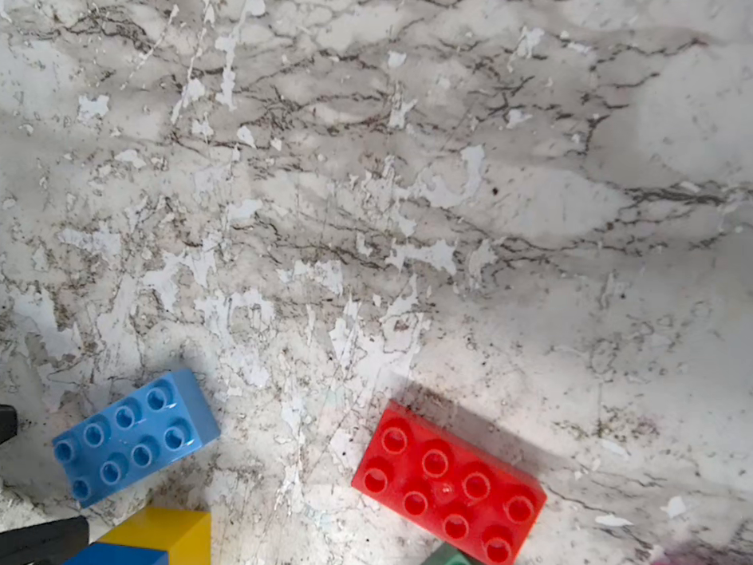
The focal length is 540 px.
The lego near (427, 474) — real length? 0.063 m
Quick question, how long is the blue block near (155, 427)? 0.067 m
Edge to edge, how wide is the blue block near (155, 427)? 0.030 m
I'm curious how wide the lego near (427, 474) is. 0.034 m
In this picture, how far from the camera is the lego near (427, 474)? 0.192 m
